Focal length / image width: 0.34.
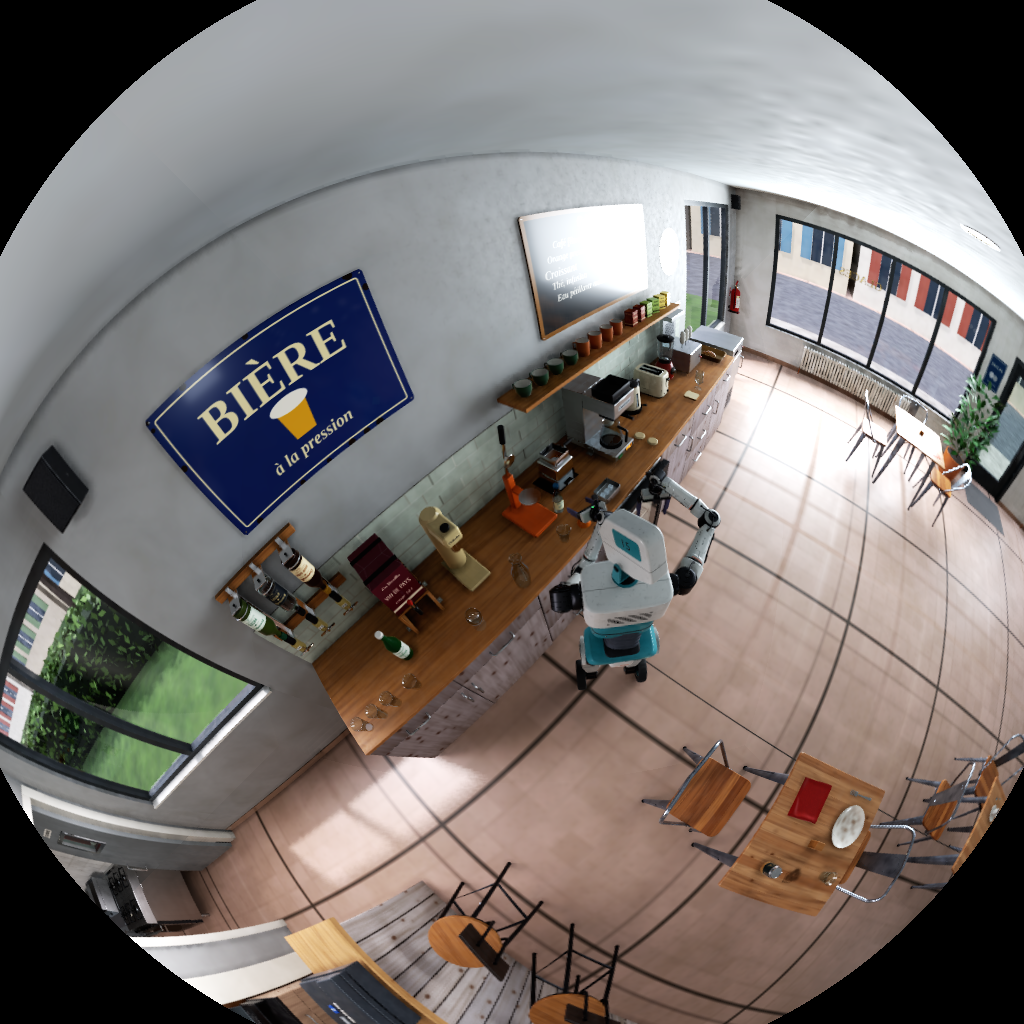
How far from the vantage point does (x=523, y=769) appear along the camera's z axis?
1.79m

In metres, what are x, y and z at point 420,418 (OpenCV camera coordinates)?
(-0.402, -0.411, 1.443)

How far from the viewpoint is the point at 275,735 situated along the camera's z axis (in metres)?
1.54

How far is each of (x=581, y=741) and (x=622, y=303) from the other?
2.99 metres

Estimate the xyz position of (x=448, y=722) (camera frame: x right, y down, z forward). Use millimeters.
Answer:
(-359, 1190, 1678)

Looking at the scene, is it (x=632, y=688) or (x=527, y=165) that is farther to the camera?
(x=632, y=688)

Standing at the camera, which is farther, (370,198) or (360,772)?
(360,772)

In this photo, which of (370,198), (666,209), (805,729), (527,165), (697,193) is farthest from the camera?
(697,193)

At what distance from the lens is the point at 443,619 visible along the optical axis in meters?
1.62

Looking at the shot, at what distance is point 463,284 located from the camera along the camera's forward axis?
1.24 meters

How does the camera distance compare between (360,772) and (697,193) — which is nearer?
(360,772)

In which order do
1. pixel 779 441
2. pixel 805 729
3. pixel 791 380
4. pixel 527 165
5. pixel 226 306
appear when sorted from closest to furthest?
pixel 226 306
pixel 527 165
pixel 805 729
pixel 779 441
pixel 791 380

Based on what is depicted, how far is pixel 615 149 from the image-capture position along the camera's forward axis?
100.4 cm

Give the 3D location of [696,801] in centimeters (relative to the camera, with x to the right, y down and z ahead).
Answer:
(93.6, 146.8, 113.0)

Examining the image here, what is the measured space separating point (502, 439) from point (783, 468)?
10.366 feet

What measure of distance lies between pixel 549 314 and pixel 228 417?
5.197 feet

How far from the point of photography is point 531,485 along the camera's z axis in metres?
2.06

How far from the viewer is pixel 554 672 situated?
219.3 centimetres

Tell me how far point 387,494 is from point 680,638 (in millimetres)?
2109

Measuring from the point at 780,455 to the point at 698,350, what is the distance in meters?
1.58

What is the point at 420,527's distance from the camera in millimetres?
1745

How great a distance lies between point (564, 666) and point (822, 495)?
3060 mm

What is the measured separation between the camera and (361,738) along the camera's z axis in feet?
4.18
